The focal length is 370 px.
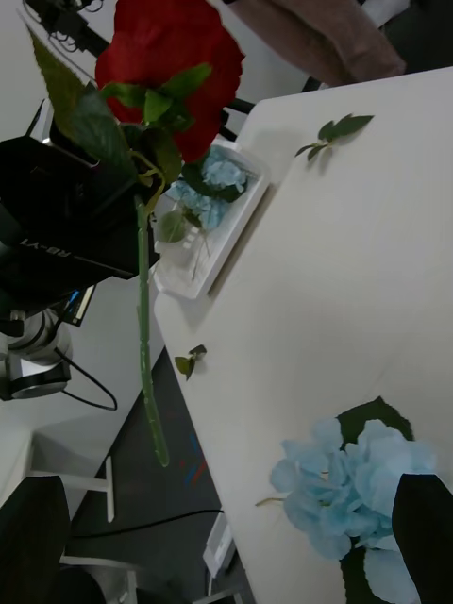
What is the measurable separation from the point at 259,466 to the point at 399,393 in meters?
0.25

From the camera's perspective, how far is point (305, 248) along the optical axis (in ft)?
2.11

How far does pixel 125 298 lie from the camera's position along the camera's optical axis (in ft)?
9.10

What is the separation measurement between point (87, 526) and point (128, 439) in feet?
2.92

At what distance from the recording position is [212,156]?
2.922 ft

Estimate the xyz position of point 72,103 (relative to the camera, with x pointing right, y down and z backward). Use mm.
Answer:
(-69, -93, -171)

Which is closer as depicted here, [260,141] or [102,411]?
[260,141]

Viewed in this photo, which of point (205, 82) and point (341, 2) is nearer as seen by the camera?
point (205, 82)

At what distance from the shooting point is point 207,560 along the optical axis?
166.4 centimetres

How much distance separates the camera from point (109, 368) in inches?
117.43

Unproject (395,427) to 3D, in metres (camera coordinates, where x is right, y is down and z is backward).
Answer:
(0.185, 0.132, -0.390)

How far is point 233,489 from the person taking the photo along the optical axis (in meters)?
0.59

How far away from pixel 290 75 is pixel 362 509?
2.81 metres

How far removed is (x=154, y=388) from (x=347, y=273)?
2.73 m

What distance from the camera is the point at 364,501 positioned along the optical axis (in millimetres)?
309

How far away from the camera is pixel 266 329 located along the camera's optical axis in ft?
2.17

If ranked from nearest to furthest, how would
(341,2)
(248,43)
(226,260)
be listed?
(226,260)
(341,2)
(248,43)

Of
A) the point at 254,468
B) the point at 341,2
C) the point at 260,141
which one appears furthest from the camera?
the point at 341,2

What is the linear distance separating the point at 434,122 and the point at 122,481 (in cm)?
317.4

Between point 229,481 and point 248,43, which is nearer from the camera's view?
point 229,481

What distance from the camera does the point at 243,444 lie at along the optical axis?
1.976 ft

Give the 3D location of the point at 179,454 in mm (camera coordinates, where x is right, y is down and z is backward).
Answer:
(-266, 962, -2352)

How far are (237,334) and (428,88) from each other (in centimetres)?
50.3
